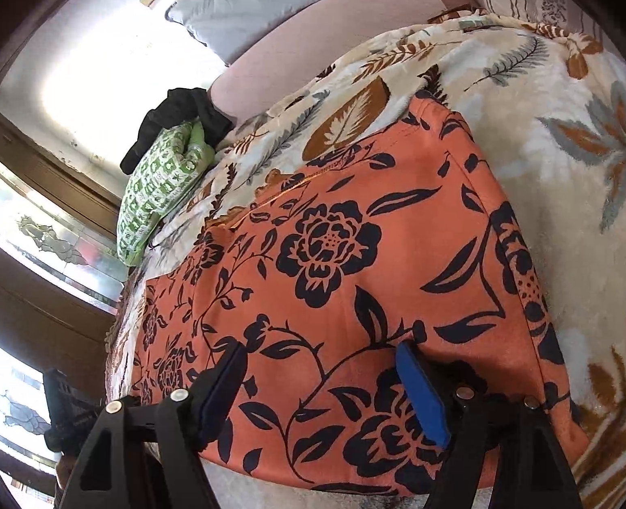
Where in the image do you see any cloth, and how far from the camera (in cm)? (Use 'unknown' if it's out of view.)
[356, 275], 13.4 cm

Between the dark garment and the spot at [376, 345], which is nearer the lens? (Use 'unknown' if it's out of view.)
the spot at [376, 345]

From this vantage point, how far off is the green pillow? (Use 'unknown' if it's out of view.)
56.6 cm

